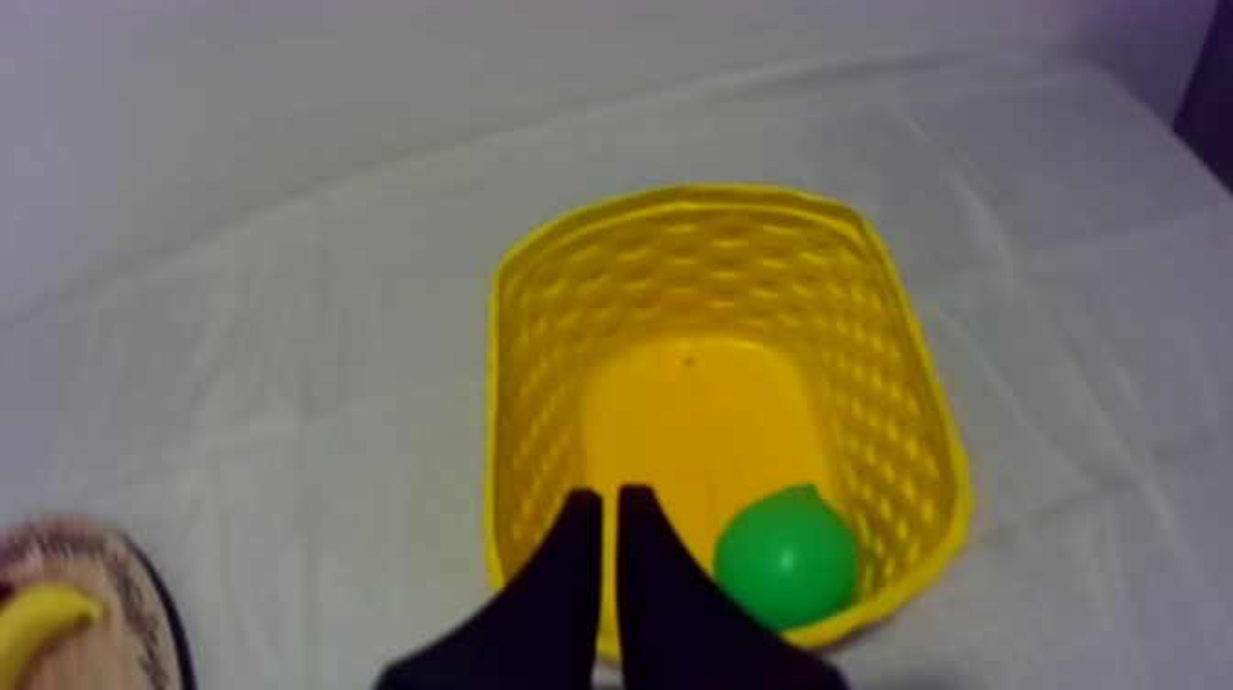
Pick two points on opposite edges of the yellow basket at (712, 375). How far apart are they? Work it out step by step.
Real span ≈ 17.4 cm
Edge pixels: (488, 432), (946, 403)
Span in pixels = √((946 − 488)² + (432 − 403)²) = 459 px
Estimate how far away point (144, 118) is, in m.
0.419
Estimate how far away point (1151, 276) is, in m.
0.398
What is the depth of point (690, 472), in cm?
34.6
